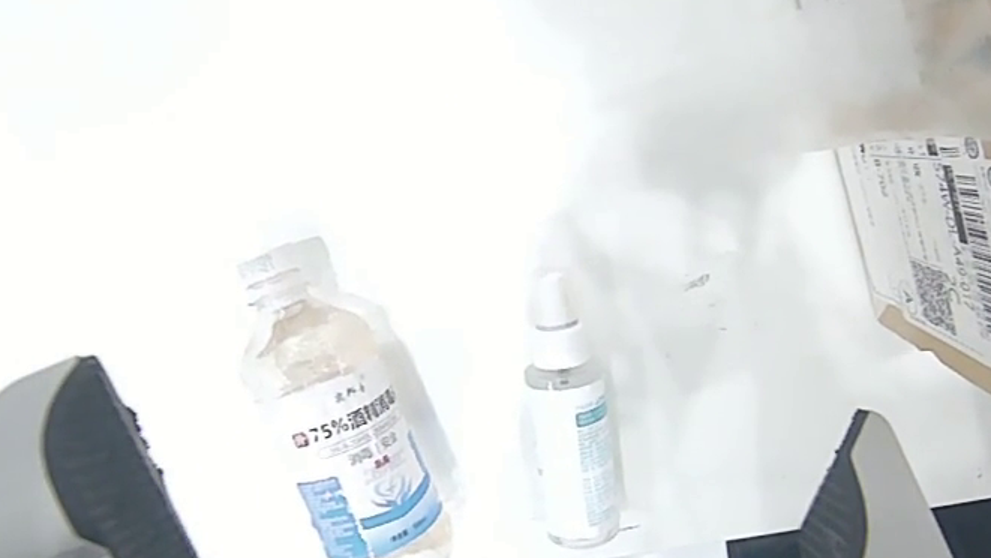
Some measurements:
Q1. gripper aperture needed for the slim spray bottle at (573, 435) (inches)? Leave out the unit.
A1. 1.7

Q2. please estimate depth for the slim spray bottle at (573, 435)
Answer in inches. Leave out the unit.
A2. 13.7

Q3. How far does the slim spray bottle at (573, 435) extend at its longest (inches)? Leave out the unit.
A3. 5.6

